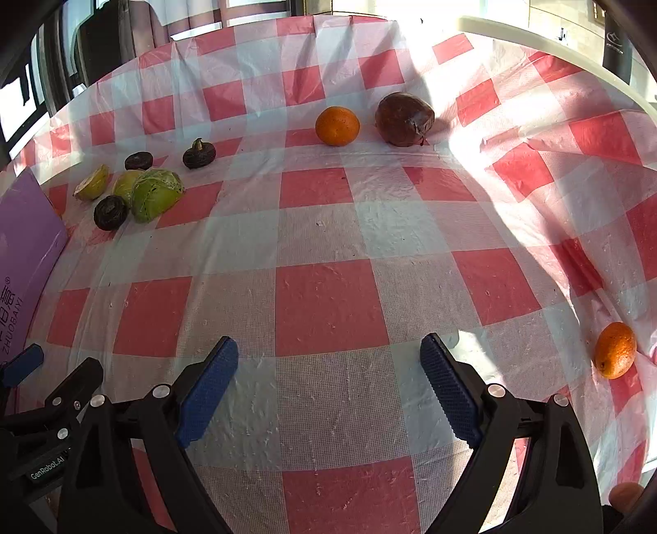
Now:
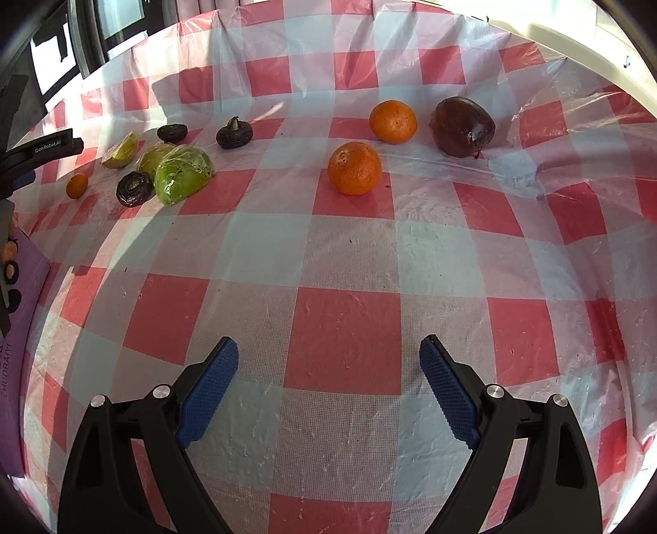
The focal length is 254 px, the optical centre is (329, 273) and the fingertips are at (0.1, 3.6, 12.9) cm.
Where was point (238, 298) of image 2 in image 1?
[222, 287]
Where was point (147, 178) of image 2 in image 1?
[122, 200]
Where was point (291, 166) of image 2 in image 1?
[254, 174]
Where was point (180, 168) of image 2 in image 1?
[154, 186]
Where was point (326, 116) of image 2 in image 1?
[281, 130]
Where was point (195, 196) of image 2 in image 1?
[169, 211]
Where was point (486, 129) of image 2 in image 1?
[426, 115]
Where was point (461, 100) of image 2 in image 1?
[400, 94]
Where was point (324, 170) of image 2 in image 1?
[284, 173]
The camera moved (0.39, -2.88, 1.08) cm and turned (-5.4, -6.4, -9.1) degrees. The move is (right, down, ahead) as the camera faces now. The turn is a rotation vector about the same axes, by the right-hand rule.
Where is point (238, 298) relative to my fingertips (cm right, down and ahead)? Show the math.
Same point in image 1: (222, 287)
Lens distortion: small
Without the rotation = (222, 287) rotated by (5.4, 6.4, 9.1) degrees = (255, 249)
Shift in y = 249 - 298 = -49 px
Pixels from centre = 249 - 273 = -24 px
Depth = (focal length * move down - pixels from centre * move ahead) / shift = (254 * (-2.88) - (-24) * 1.08) / (-49) = (-731.52 - (-25.92)) / (-49) = -705.6 / (-49) = 14.4 cm
Right of the camera ~ -5.4 cm
Down from the camera ~ 1.5 cm
Offset = (right, down, depth) - fingertips = (-5.4, 1.5, 14.4) - (0.1, 3.6, 12.9) = (-5.5, -2.1, 1.5) cm
Between the fingers? no
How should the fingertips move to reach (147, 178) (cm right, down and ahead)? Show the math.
Same point in image 1: (122, 200)
Lens distortion: too large to triangulate
Depth by eye ~ 18.3 cm
Right of the camera ~ -17.4 cm
Down from the camera ~ -9.1 cm
Offset = (right, down, depth) - fingertips = (-17.4, -9.1, 18.3) - (0.1, 3.6, 12.9) = (-17.5, -12.7, 5.4) cm
Between the fingers? no
